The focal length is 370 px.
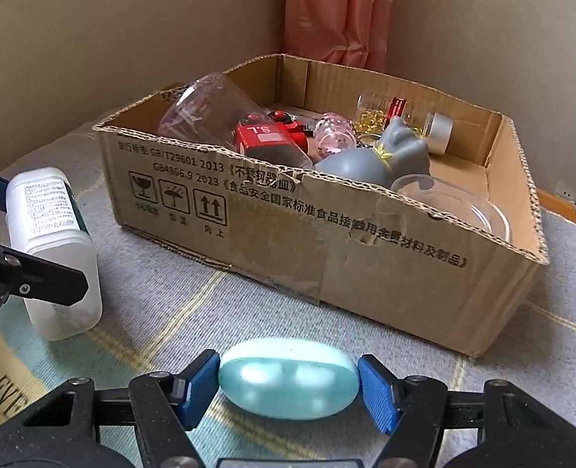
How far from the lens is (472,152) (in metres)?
0.342

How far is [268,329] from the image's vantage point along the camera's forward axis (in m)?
0.191

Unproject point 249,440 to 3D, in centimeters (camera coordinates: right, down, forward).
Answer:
(-1.7, 8.9, 14.3)

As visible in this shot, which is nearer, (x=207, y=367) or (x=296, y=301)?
(x=207, y=367)

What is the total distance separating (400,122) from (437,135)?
0.119 metres

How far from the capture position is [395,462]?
0.052 metres

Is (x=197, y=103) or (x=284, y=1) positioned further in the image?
(x=284, y=1)

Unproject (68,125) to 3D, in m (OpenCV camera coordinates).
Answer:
(-0.295, -0.155, 0.424)

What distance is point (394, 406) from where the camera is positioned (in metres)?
0.093

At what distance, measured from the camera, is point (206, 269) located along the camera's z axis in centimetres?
21.9

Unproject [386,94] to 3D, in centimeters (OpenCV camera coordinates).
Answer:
(9.9, -14.5, 35.0)

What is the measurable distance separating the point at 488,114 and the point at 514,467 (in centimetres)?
35.1

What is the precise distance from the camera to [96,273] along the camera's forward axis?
0.536 ft

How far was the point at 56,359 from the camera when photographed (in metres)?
0.162

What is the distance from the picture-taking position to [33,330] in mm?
173

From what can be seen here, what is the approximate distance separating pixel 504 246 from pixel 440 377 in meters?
0.080

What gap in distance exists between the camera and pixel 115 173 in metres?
0.208

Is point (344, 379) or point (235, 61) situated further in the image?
point (235, 61)

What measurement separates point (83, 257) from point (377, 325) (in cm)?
15.6

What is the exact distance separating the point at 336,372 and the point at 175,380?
0.058 m

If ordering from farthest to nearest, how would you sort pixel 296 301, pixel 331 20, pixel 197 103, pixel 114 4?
pixel 331 20, pixel 114 4, pixel 296 301, pixel 197 103

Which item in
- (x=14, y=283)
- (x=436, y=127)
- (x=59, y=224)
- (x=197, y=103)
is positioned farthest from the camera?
(x=436, y=127)
